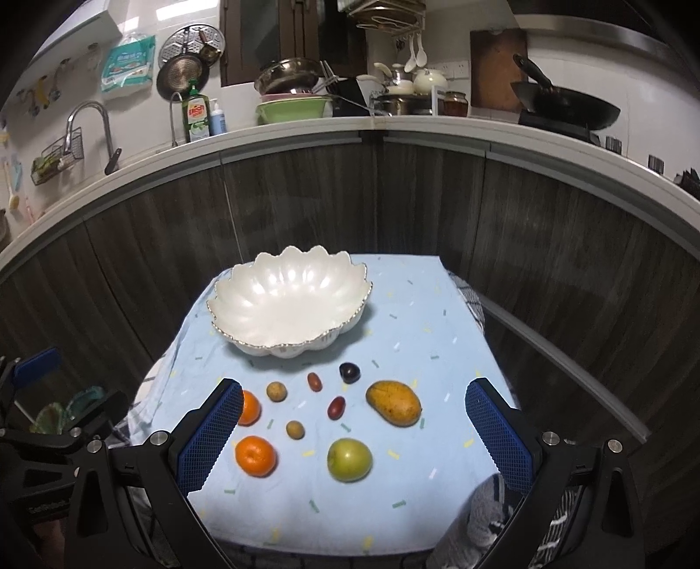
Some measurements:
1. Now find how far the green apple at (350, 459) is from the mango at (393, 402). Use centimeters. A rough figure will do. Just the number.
9
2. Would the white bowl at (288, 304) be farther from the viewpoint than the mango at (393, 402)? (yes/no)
Yes
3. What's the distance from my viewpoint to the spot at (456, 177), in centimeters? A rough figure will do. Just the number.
52
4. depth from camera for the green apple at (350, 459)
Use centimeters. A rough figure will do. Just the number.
23
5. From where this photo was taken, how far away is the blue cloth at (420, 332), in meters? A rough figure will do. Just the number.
0.43
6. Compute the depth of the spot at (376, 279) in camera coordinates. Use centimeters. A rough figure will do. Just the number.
57
